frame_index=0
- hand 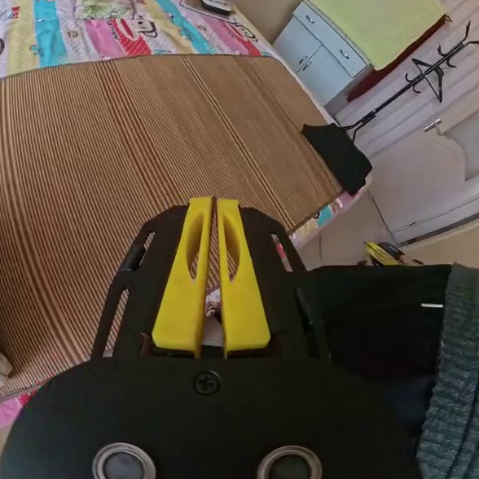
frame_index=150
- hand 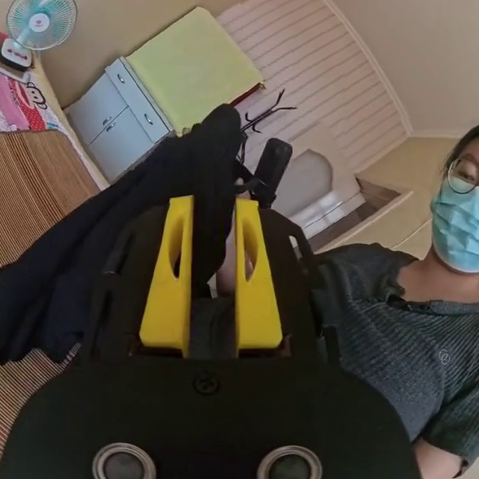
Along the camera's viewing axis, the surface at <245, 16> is 2403 millimetres out.
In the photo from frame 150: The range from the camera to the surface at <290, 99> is 2963 millimetres.
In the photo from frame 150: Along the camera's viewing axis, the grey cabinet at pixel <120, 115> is 2495 millimetres out.
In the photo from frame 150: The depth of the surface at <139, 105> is 2415 millimetres.
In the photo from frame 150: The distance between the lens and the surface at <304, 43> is 2615 millimetres.
